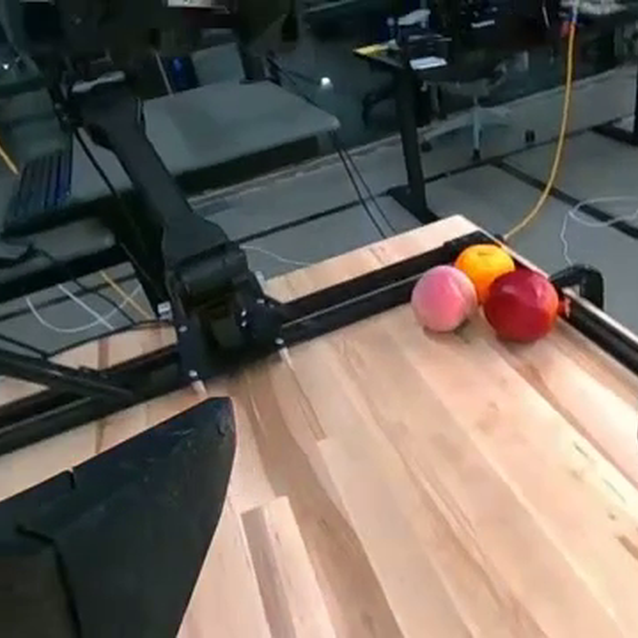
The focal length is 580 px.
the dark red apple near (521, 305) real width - 0.08 meters
